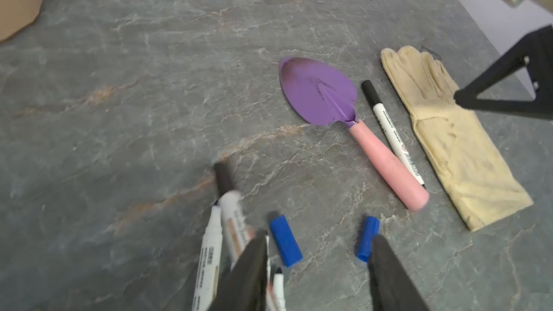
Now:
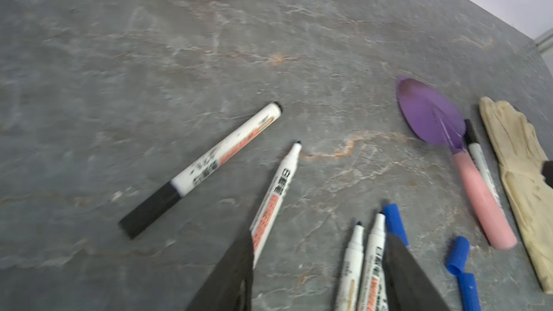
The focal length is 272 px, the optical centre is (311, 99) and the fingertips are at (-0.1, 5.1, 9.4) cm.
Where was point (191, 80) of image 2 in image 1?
out of view
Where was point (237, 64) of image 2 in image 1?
[36, 122]
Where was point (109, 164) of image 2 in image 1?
out of view
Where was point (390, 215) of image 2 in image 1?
[277, 231]
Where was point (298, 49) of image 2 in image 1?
[134, 71]
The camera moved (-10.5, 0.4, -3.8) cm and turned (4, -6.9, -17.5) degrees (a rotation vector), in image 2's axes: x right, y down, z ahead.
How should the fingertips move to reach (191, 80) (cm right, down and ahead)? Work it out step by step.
Same point in image 1: out of view, so can't triangulate
Depth ~ 23.3 cm
Right of the camera = (x - centre x) * depth / focal length = (191 - 311) * 23.3 / 272 = -10.3 cm
Down from the camera = (y - centre y) * depth / focal length = (80 - 99) * 23.3 / 272 = -1.6 cm
Offset = (right, down, depth) - fingertips = (-10.3, -1.6, 23.3) - (-0.1, 5.1, 9.4) = (-10.2, -6.7, 13.9) cm
Between the fingers? no
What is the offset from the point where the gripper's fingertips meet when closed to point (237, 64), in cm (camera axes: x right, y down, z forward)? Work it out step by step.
Same point in image 1: (36, 122)
Lens distortion: small
With the camera's turn undone = (36, 122) rotated by (-4, 6.9, 17.5) degrees = (98, 67)
Disparity in x = 98 - 237 = -139 px
Pixels from centre = 98 - 311 = -213 px
Depth = (focal length * move right - pixels from centre * move ahead) / disparity = (272 * (-10.5) - (-213) * (-3.8)) / (-139) = (-2856 - 809.4) / (-139) = -3665.4 / (-139) = 26.4 cm
Right of the camera ~ -7.1 cm
Down from the camera ~ -3.2 cm
Offset = (right, down, depth) - fingertips = (-7.1, -3.2, 26.4) - (-0.1, 5.1, 9.4) = (-7.0, -8.3, 17.0) cm
Between the fingers? no
